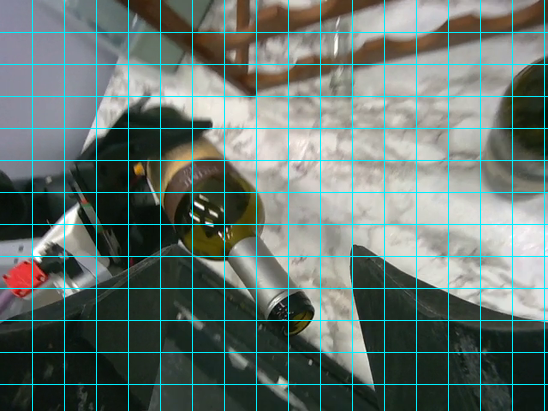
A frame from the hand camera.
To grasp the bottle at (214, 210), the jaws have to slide left.
